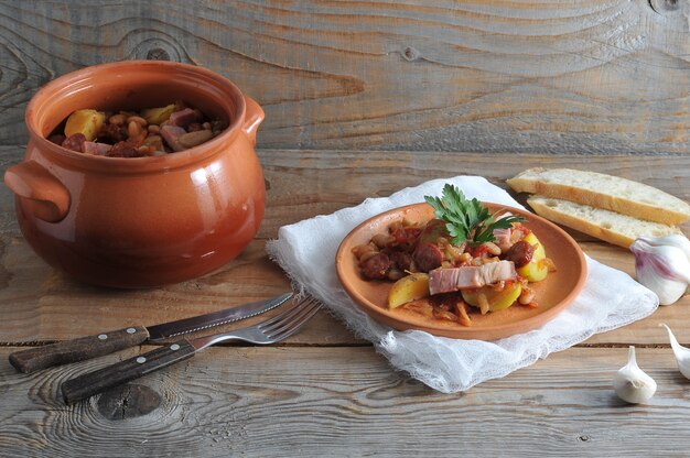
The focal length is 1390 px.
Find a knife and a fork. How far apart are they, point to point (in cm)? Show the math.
Knife: pixel (133, 337), depth ≈ 102.0 cm
Fork: pixel (187, 350), depth ≈ 100.7 cm
Gap across the image ≈ 4.2 cm
Depth gap = 102.0 - 100.7 = 1.3 cm
Straight-line distance = √(gap across the image² + depth gap²) = √(4.2² + 1.3²) = 4.4 cm
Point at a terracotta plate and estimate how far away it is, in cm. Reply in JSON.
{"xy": [481, 324], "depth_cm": 103.5}
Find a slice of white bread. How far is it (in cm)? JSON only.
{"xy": [597, 220], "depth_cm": 120.5}
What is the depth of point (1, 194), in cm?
125.1
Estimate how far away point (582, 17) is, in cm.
135.1
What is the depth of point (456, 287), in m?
1.037
